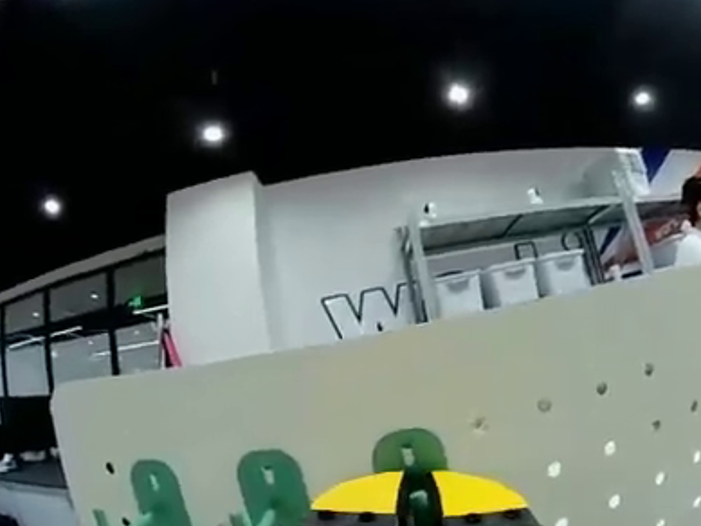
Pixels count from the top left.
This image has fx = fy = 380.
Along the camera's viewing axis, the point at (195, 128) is 8.5ft out.
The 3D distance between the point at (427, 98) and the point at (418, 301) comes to 4.9ft.
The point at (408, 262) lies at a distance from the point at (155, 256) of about 7.5ft.
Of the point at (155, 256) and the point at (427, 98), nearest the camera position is the point at (427, 98).
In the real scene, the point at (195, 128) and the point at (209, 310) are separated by 4.4ft, point to point.
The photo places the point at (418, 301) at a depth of 8.0ft.
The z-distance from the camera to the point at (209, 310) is 7.7ft.
